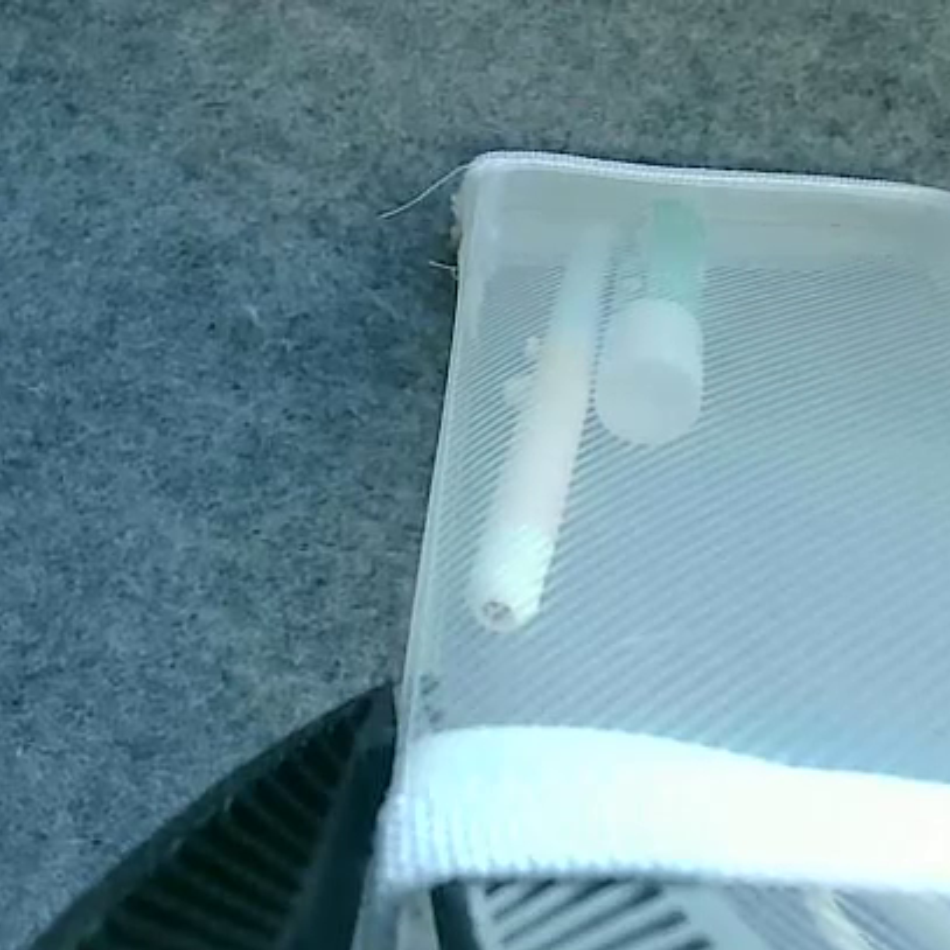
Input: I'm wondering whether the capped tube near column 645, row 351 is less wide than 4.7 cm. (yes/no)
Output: Yes
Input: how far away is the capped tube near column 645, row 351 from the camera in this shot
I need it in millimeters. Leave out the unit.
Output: 261
